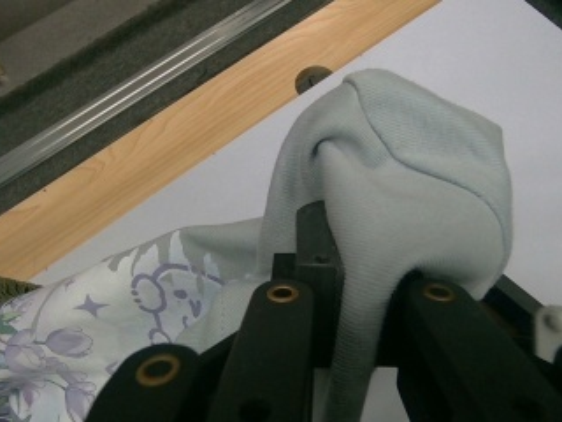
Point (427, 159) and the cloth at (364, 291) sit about 4.2cm from each other.
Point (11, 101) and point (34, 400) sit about 124.3cm from each other.
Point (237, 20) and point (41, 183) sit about 75.9cm from each other.
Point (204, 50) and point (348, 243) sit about 120.7cm from each other.
